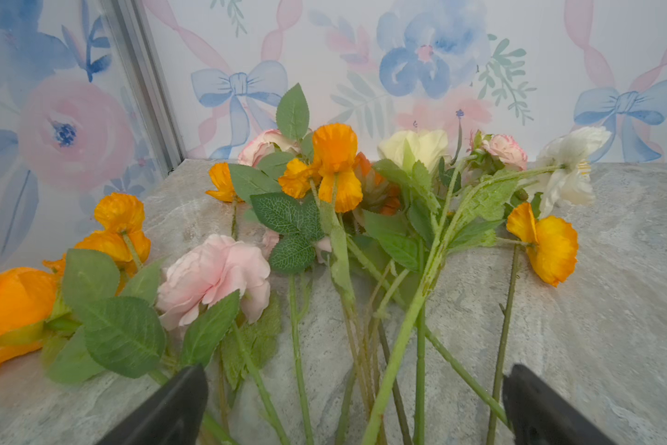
Right now, the green stem at (242, 343) is 132 mm from the gripper tips.
